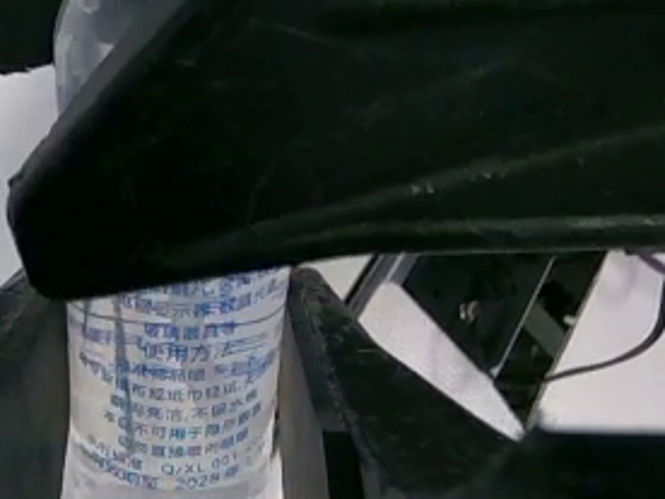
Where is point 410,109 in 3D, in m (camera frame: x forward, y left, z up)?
(0.082, -0.007, 0.012)

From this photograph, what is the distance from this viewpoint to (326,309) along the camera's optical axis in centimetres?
12.0

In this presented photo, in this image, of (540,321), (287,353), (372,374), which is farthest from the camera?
(540,321)

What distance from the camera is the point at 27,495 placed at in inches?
4.18

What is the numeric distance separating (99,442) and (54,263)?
5.4 centimetres

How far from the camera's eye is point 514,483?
42 mm

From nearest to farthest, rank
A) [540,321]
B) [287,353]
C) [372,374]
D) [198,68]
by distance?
[198,68], [372,374], [287,353], [540,321]

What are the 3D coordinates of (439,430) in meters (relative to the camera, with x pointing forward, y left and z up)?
(0.085, -0.009, -0.015)

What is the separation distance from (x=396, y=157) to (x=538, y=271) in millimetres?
491

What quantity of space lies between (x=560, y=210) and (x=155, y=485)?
0.232 ft

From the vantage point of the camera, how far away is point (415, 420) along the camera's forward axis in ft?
0.285

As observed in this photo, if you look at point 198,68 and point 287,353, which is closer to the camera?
point 198,68

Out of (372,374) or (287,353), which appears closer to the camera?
(372,374)

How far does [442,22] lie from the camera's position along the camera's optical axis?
7.7 centimetres

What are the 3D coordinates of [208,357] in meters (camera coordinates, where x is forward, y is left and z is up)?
(0.121, 0.016, -0.014)

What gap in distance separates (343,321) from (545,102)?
42 millimetres

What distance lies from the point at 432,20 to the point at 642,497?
5.0cm

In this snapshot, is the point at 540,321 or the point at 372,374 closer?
the point at 372,374

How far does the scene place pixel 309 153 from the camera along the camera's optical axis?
8.3 cm

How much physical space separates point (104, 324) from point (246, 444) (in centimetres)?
2.8

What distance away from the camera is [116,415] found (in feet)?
0.411

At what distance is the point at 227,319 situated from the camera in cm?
11.8

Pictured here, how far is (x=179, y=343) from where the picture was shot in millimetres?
118
